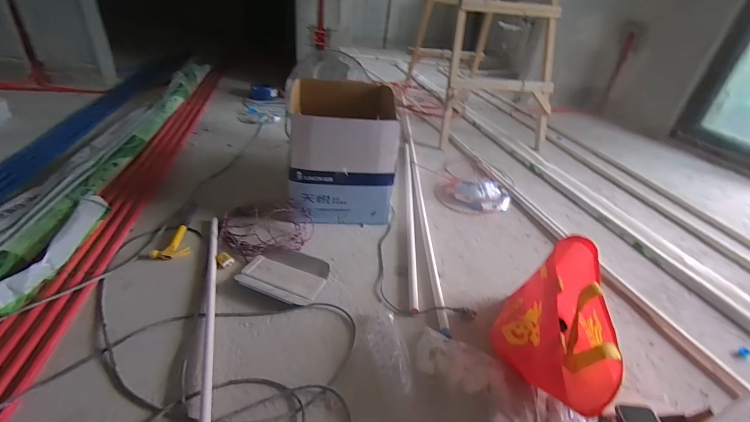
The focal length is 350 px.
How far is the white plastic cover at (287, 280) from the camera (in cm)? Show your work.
Edges: (250, 261), (322, 287)
Actual size ~ 22.6 cm
Apparent size = sqrt((322 - 250)**2 + (287 - 261)**2) = 77 px
Distance from the camera = focal length * actual size / apparent size = 350 * 22.6 / 77 = 102.7 cm
